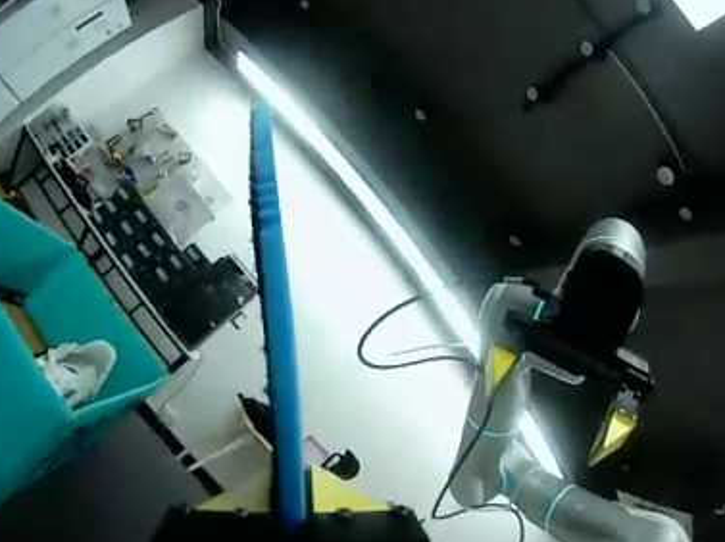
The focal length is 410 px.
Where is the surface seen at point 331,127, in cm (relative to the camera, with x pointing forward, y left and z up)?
(308.9, 20.7, 114.3)

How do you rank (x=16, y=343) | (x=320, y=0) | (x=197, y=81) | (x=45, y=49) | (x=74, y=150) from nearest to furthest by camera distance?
1. (x=16, y=343)
2. (x=45, y=49)
3. (x=74, y=150)
4. (x=320, y=0)
5. (x=197, y=81)

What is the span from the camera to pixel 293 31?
3407 mm

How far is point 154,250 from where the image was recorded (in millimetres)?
2548

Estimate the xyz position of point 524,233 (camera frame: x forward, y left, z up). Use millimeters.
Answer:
(3255, -1379, 345)

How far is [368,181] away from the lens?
3.090 m

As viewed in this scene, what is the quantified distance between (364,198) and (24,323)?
2.818 metres

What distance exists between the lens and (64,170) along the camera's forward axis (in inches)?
101.19

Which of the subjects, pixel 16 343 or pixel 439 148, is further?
pixel 439 148

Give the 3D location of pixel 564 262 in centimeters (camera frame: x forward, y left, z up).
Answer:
(278.5, -152.5, 10.8)

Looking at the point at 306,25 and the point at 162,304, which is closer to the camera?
the point at 162,304

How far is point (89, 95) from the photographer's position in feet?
8.555

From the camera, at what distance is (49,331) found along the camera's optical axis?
51.9 cm

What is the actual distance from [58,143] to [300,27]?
7.942 ft

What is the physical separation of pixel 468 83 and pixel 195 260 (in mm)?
2371

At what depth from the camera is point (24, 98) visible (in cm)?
207.8

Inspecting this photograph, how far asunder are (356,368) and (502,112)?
89.13 inches

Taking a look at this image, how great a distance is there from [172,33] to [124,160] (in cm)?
124.5

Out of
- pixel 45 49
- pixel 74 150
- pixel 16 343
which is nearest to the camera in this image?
pixel 16 343

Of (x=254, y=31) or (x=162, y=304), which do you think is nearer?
(x=162, y=304)

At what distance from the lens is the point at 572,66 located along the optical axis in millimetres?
2028

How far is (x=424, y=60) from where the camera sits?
9.352 feet

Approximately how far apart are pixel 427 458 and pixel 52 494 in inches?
131.93
